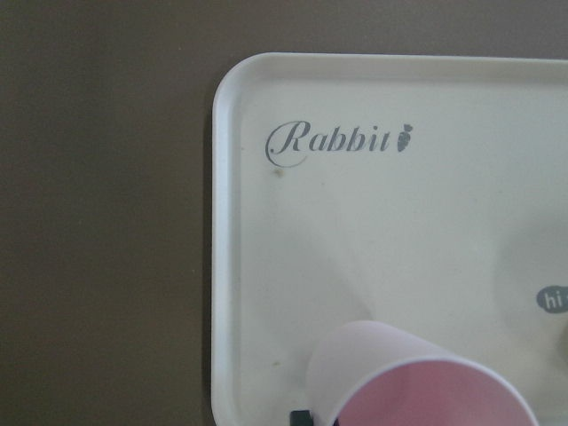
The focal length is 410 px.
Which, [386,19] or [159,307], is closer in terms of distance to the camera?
[159,307]

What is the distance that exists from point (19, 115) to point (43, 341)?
0.13m

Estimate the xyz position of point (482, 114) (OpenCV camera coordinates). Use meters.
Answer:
(0.120, -0.061, 0.249)

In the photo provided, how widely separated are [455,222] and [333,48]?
127 millimetres

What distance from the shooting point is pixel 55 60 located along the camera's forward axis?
23.5cm

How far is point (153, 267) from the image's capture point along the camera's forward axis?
0.23 meters

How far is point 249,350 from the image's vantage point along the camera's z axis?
230mm

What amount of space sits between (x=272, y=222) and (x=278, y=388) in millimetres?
92

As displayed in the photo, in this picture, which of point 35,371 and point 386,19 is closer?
point 35,371

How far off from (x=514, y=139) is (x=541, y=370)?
13.7cm

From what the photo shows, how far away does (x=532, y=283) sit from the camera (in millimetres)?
244

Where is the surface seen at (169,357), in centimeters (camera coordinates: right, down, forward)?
(-6.3, 7.8, 22.7)

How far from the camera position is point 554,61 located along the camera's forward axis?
0.25 m

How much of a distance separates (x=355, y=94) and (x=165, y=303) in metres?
0.16

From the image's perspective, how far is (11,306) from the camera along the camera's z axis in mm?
223

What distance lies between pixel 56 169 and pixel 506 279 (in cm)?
26.6

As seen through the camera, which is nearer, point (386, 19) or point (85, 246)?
point (85, 246)

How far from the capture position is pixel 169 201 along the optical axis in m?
0.23

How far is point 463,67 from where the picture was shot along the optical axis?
24.7 centimetres

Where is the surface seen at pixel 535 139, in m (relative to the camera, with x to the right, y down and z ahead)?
(0.153, -0.046, 0.251)

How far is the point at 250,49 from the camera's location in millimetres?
244
